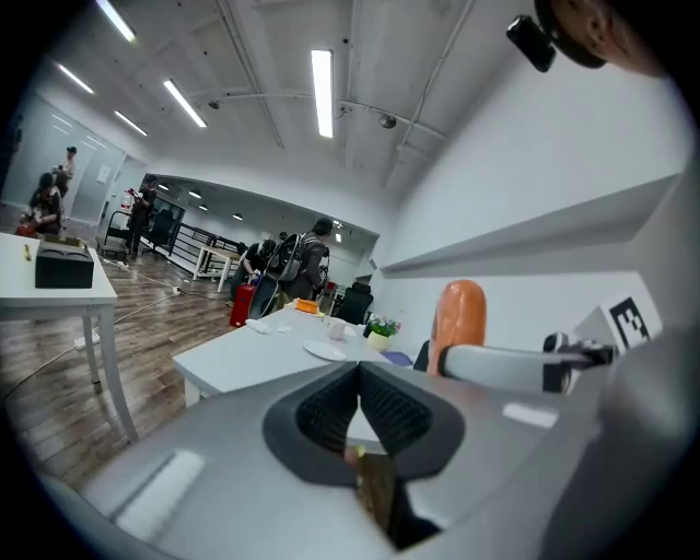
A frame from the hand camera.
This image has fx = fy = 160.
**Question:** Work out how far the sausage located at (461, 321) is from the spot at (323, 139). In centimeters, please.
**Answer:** 345 cm

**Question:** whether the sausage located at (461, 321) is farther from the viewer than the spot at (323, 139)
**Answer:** No

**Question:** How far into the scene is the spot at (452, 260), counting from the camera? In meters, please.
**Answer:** 1.19 m

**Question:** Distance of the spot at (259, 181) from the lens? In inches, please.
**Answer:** 108 in

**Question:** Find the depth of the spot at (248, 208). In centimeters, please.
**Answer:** 420 cm

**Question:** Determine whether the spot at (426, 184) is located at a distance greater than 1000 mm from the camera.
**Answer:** Yes

